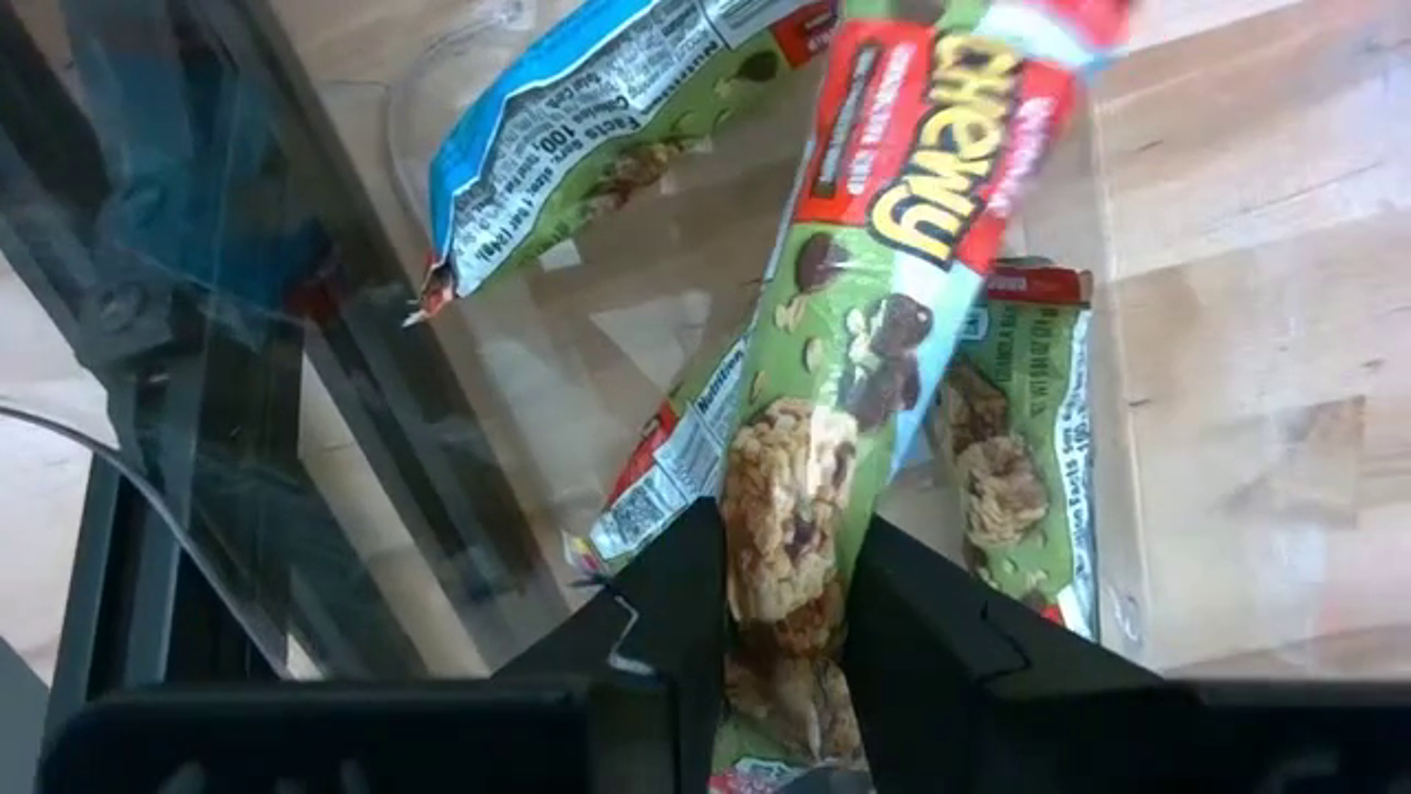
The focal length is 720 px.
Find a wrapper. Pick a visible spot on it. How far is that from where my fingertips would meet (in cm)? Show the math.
Where the fingertips would meet: at (778, 529), depth ≈ 11.0 cm
Wrapper: at (640, 76), depth ≈ 12.2 cm
Ahead = object depth - fingertip depth = 12.2 - 11.0 = 1.2 cm
Right of the fingertips ≈ -2.2 cm
Down from the fingertips ≈ -7.5 cm
Distance = √(ahead² + right² + down²) = √(1.2² + (-2.2)² + (-7.5)²) = 7.9 cm
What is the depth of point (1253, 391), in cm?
16.9
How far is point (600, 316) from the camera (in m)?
0.170
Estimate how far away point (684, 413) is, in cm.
16.9
